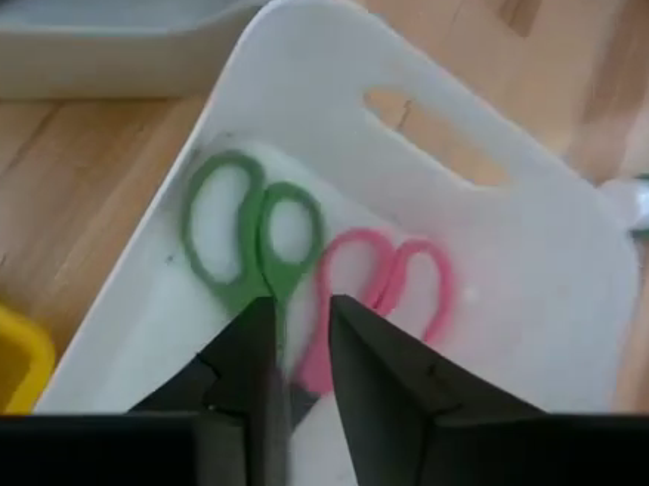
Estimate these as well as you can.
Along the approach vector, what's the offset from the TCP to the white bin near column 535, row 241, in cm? Moving straight along its axis, the tool tip reaches the level of the white bin near column 535, row 241 after 6.1 centimeters.
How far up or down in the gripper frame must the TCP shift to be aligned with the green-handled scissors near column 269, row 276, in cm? The up/down offset of the green-handled scissors near column 269, row 276 from the tool axis, in the tool frame, is 2.2 centimeters down.
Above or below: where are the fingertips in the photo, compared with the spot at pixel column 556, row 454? In the photo, the fingertips are above the spot at pixel column 556, row 454.
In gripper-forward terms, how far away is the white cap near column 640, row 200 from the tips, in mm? For the fingertips to be even with the white cap near column 640, row 200, the arm must advance 131 millimeters.
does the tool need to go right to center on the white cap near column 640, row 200 Yes
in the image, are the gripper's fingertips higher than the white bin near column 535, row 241 No.
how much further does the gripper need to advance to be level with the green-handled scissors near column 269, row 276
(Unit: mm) The approach depth from the fingertips to the green-handled scissors near column 269, row 276 is about 71 millimeters.
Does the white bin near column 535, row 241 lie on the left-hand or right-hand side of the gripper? To grasp the white bin near column 535, row 241, the jaws have to slide right.
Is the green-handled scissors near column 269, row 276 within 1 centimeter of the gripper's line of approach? No
